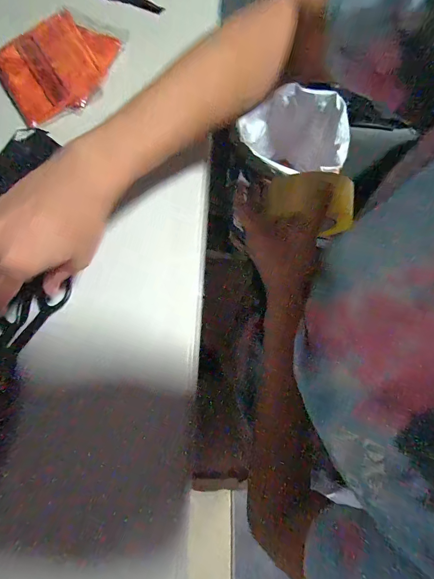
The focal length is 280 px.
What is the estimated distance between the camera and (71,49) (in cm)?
37.7

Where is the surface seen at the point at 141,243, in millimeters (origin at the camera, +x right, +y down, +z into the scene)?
(-98, -59, 361)

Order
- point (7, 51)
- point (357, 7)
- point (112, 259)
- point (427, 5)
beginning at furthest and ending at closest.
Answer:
point (7, 51), point (112, 259), point (357, 7), point (427, 5)

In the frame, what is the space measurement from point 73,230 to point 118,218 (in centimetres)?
12.1

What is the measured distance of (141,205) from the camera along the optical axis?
353 mm

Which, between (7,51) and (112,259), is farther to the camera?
(7,51)

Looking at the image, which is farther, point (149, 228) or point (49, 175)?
point (149, 228)

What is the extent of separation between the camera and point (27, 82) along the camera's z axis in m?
0.38

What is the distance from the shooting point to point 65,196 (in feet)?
0.75

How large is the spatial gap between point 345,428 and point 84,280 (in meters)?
0.31

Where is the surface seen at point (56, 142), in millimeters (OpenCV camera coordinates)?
(-215, -198, 376)

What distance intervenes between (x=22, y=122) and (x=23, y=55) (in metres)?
0.09

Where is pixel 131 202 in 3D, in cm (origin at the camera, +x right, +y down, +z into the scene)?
(-10.8, -10.9, 35.0)

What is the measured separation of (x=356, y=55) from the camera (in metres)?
0.22

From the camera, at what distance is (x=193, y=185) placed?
366mm

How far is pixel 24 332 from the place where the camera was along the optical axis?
310 millimetres

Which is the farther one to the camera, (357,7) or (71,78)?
(71,78)

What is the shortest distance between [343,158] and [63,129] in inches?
23.18

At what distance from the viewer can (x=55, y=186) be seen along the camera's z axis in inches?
8.90

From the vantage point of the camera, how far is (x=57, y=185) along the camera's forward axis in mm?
227

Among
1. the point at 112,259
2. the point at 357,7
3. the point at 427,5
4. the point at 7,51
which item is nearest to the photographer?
the point at 427,5

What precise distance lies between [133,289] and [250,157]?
44.1 centimetres

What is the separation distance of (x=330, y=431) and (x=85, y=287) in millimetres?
303
